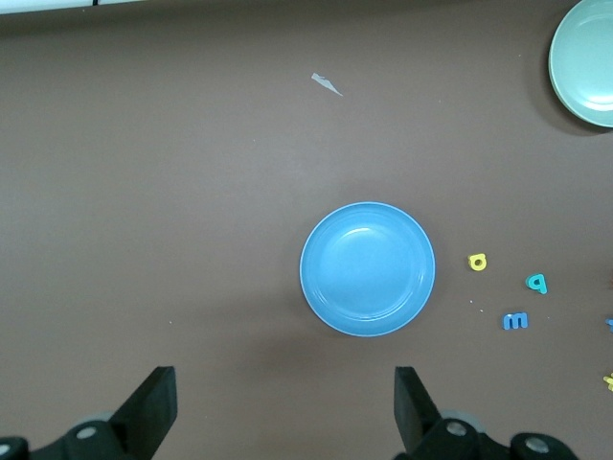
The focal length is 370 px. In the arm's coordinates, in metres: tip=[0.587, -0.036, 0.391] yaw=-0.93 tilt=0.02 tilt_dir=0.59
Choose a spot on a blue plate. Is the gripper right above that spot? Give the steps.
Blue plate: at (367, 261)
Where the gripper would land: (302, 259)
Error right in the image ~ 0.096 m
Error up in the image ~ -0.007 m
Image right, in the arm's axes = (cos(yaw), sin(yaw)) = (cos(-0.93), sin(-0.93)) = (0.598, -0.802)
Image up, in the arm's axes = (-sin(yaw), cos(yaw)) = (0.802, 0.598)
Move = error right * image right + error up * image up = 0.096 * (0.598, -0.802) + (-0.007) * (0.802, 0.598) = (0.052, -0.081) m
Target = tip + move = (0.587, -0.036) + (0.052, -0.081) = (0.639, -0.117) m
Distance to move = sqrt(0.052**2 + (-0.081)**2) = 0.096 m
Lined up (within 0.02 m)? 0.096 >= 0.02, so no
